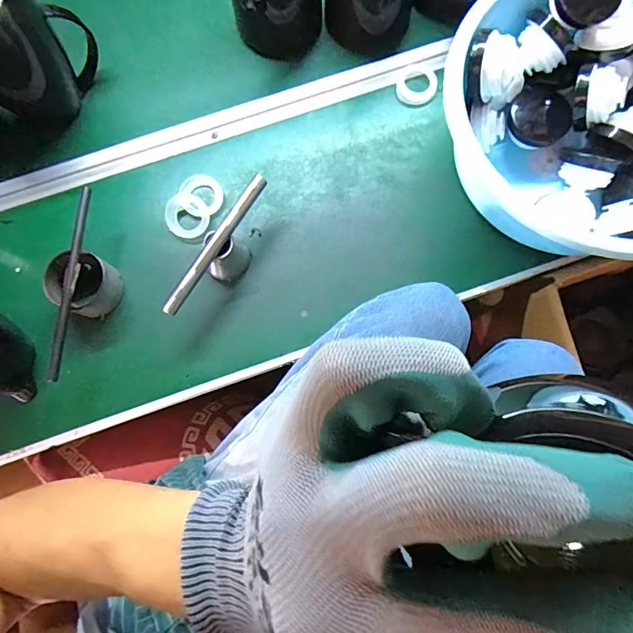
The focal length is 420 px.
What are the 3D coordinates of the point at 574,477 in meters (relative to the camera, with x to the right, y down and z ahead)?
(0.054, 0.034, 0.087)

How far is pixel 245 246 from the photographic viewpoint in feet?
1.785

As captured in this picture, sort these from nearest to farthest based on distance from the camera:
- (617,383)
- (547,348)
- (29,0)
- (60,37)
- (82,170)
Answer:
(547,348), (29,0), (60,37), (82,170), (617,383)

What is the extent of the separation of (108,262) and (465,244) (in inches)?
18.82

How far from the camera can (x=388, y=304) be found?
1.373ft

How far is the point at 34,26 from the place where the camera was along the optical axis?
500mm

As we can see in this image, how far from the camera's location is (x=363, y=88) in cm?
61.5

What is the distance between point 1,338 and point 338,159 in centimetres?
48.2

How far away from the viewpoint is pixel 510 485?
0.085 m

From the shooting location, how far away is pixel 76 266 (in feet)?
1.640

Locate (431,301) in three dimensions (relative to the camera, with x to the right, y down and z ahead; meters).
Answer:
(0.113, -0.015, 0.409)

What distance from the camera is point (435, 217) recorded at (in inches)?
22.42

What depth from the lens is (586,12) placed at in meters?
0.504

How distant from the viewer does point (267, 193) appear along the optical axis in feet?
1.883

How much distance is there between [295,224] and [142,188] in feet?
0.723

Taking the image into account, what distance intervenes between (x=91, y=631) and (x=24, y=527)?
21.8 cm

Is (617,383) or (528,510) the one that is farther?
(617,383)

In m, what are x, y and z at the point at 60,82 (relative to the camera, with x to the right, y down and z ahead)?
(-0.351, -0.322, 0.571)

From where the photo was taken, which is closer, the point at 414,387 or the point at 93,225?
the point at 414,387

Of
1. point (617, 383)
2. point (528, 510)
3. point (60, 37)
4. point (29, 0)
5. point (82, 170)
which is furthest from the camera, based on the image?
point (617, 383)

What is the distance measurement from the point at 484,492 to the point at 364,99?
2.100ft

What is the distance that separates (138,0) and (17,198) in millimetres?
381

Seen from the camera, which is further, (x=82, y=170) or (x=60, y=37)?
(x=82, y=170)
